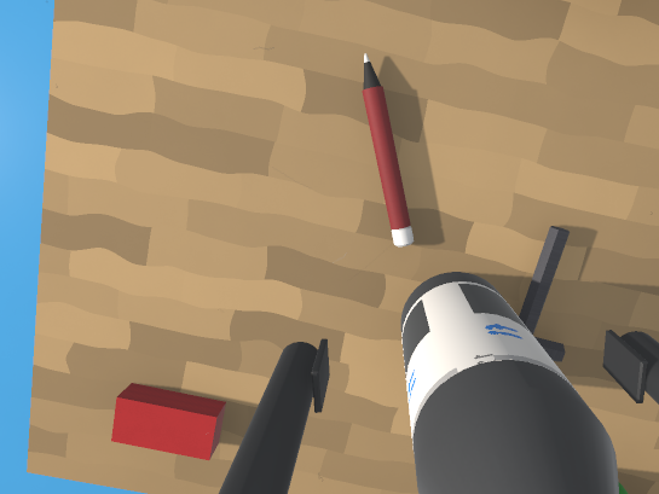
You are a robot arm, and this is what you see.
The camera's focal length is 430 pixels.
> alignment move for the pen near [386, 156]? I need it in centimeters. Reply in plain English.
The in-plane displacement between the gripper axis and the pen near [386, 156] amounts to 1.8 centimetres to the left and 3.8 centimetres up.
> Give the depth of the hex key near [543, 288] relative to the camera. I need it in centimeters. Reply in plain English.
The hex key near [543, 288] has a depth from the camera of 20.0 centimetres.
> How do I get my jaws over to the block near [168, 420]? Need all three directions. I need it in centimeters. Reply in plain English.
The displacement from the fingertips to the block near [168, 420] in the end-effector frame is 12.3 centimetres to the left, 8.8 centimetres down and 9.1 centimetres forward.
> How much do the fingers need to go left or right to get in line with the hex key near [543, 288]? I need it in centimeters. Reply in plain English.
Lining my fingers up with the hex key near [543, 288] takes a sideways move of 5.5 centimetres to the right.
